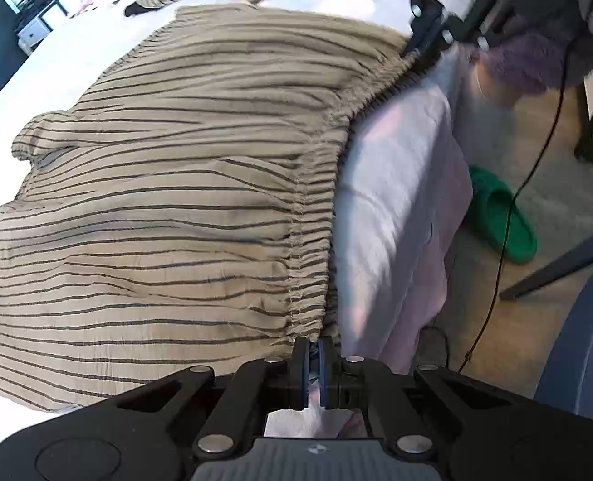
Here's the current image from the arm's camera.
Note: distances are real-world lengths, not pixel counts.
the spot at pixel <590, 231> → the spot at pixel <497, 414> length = 79.2 centimetres
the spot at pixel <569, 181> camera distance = 60.9 centimetres
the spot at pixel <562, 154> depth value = 63.9 centimetres
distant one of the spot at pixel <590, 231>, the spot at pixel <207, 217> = the spot at pixel <590, 231>
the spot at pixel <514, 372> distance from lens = 53.4 centimetres
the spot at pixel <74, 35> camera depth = 74.8 centimetres
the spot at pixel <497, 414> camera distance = 5.7 centimetres
